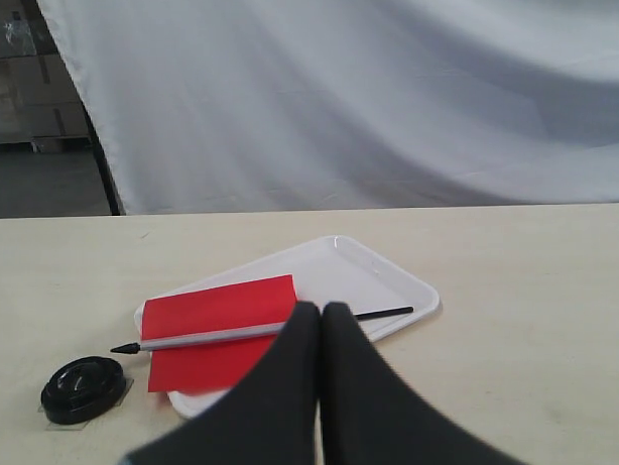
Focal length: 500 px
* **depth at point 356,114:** 114.9 centimetres
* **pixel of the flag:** 220,313
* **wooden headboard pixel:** not visible
